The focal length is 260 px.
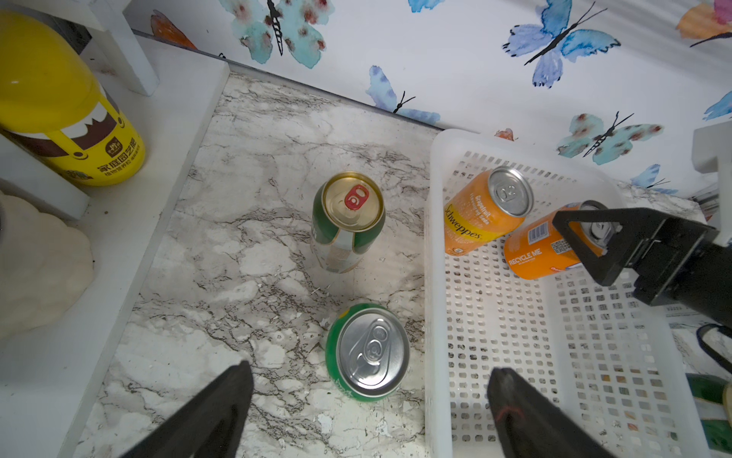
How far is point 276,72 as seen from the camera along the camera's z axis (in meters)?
0.40

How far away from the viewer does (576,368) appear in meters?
0.32

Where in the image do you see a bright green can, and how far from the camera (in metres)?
(368, 353), 0.177 metres

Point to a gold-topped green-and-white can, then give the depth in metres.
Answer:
(348, 221), 0.209 metres

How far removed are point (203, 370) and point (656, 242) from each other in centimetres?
39.8

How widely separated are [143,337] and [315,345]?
16.0 centimetres

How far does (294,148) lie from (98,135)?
187 millimetres

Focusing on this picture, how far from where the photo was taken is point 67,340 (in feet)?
0.71

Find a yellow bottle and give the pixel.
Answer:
(59,103)

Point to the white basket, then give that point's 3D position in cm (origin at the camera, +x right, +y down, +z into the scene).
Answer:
(435, 278), at (5.7, 3.6, 22.0)

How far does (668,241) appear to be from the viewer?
192 mm

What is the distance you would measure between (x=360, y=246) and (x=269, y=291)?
127 mm

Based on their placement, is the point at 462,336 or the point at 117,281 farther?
the point at 462,336

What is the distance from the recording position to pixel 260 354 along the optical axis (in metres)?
0.26

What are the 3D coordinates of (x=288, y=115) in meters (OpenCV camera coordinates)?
(-0.116, -0.158, 0.367)

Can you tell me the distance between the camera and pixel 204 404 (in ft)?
0.24

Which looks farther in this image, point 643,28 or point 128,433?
point 643,28

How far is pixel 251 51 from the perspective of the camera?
1.245 ft

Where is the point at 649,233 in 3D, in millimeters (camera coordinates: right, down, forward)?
(211, -1, 193)

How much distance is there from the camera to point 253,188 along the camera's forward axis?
31.8 cm

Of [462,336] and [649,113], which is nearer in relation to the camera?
[462,336]
